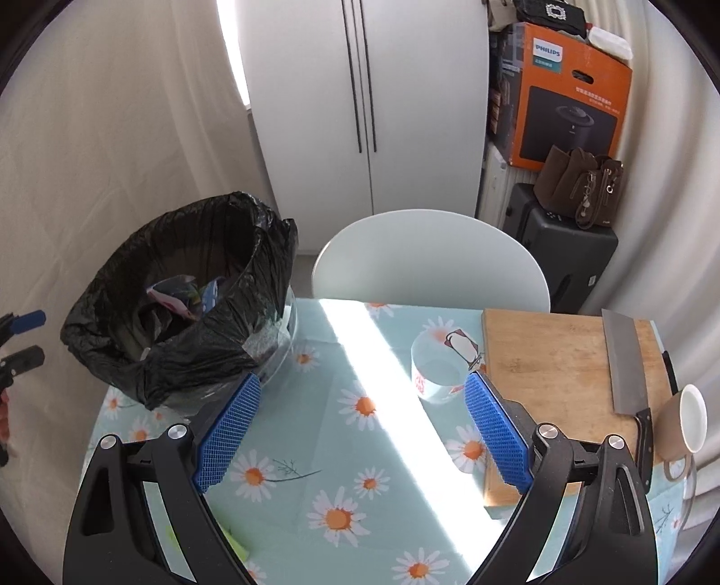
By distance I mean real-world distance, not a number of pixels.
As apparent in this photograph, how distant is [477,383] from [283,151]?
1.297m

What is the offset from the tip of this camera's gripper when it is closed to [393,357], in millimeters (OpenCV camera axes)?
(41, 35, 209)

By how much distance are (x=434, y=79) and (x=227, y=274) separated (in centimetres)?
100.9

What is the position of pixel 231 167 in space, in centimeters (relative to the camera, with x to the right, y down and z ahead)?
(-50.9, -52.7, 93.4)

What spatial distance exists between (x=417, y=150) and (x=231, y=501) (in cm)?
123.3

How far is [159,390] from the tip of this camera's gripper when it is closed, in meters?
0.150

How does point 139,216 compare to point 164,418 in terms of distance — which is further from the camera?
point 139,216

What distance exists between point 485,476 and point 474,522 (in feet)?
0.176

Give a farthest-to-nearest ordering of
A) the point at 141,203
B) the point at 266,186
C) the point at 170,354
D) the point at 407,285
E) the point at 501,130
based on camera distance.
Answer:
the point at 266,186 → the point at 501,130 → the point at 141,203 → the point at 407,285 → the point at 170,354

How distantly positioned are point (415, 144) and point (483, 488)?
115.7 centimetres

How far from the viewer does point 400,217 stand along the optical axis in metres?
0.424

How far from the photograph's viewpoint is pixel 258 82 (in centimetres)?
84.3

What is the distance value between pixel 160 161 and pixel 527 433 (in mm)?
931

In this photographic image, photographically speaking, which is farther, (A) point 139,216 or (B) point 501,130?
(B) point 501,130

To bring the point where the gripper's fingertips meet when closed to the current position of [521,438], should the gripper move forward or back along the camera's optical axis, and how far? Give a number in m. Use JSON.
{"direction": "back", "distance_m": 0.064}

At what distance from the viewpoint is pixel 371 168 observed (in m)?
1.129

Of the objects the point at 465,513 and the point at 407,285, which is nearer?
the point at 465,513

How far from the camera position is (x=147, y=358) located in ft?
0.461

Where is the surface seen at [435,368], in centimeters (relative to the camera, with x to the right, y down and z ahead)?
(9.1, 8.2, 31.3)

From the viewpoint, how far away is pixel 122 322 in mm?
254

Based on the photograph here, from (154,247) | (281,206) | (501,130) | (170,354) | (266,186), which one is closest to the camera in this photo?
(170,354)

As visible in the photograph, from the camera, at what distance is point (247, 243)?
1.052 feet

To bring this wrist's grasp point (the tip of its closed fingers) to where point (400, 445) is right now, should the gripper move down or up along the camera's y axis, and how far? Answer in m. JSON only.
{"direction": "down", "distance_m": 0.120}

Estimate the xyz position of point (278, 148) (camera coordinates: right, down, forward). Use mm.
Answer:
(-372, -693, 1101)

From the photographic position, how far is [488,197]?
3.399 feet

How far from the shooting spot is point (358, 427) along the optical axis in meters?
0.285

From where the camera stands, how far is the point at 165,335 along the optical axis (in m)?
0.287
